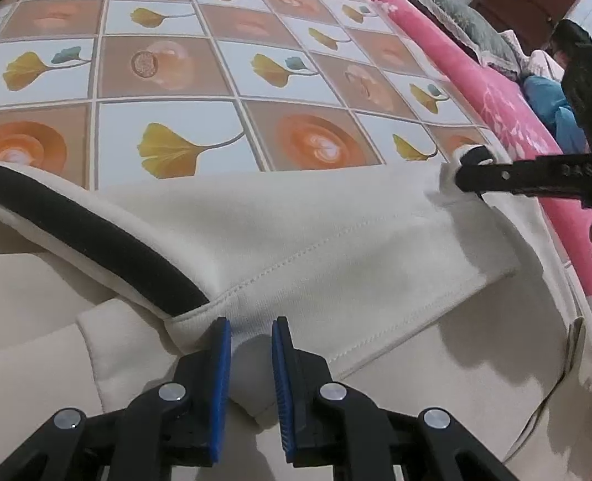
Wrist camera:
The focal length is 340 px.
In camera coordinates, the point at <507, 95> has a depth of 49.9 centimetres.
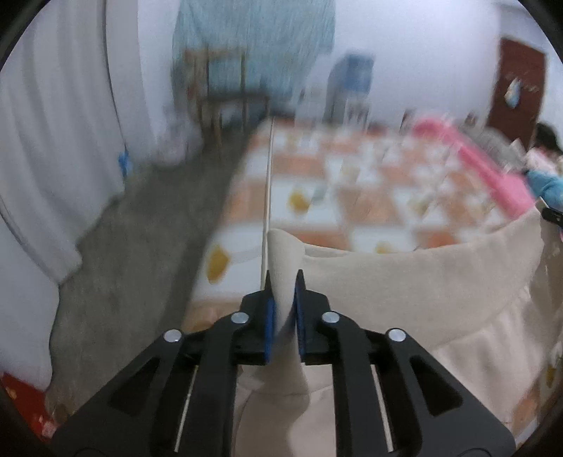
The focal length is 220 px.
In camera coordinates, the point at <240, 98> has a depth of 108.8 centimetres.
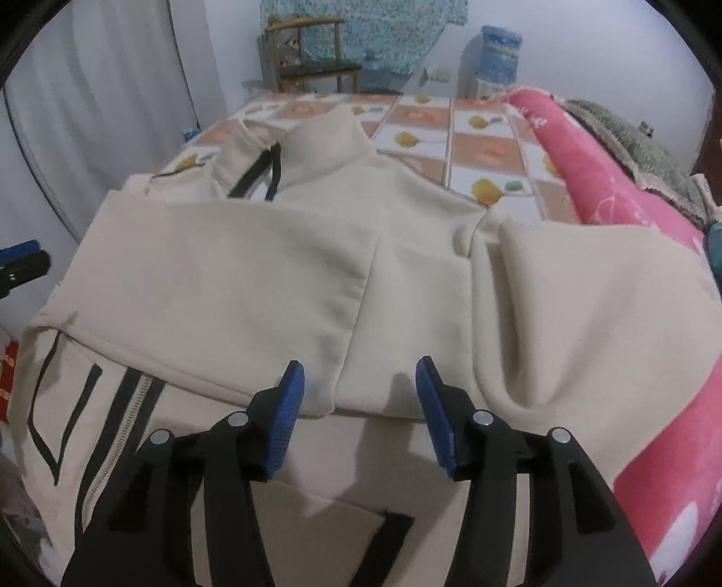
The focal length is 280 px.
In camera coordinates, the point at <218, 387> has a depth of 13.3 centimetres.
